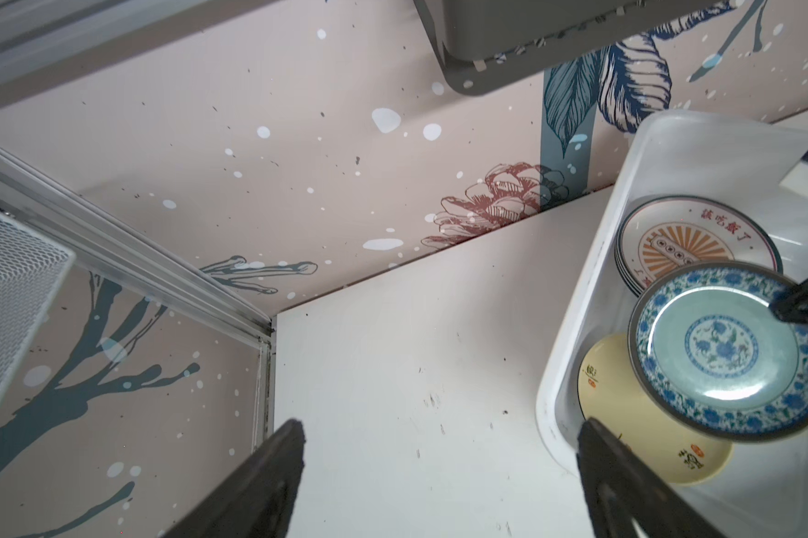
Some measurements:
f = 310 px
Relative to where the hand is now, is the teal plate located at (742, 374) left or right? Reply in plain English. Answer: The side of the gripper that the teal plate located at (742, 374) is on is the right.
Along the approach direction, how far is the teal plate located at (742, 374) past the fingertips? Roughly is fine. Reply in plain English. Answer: The forward offset of the teal plate located at (742, 374) from the gripper's fingertips along the gripper's axis is 14 centimetres.
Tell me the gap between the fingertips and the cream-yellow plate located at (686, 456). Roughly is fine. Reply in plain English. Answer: The cream-yellow plate located at (686, 456) lies roughly 38 centimetres from the fingertips.
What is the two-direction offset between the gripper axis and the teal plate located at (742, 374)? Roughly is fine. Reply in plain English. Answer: Aligning the claw with the teal plate located at (742, 374) in the gripper's own frame takes 28 centimetres to the right and 13 centimetres down.
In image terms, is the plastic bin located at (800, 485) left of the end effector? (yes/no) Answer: No
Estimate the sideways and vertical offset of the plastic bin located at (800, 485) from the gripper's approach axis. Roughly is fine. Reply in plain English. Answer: The in-plane displacement from the gripper axis to the plastic bin located at (800, 485) amounts to 36 centimetres to the right and 24 centimetres down.
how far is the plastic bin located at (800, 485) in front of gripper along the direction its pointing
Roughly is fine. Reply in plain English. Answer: In the gripper's forward direction, the gap from the tips to the plastic bin located at (800, 485) measures 11 centimetres.
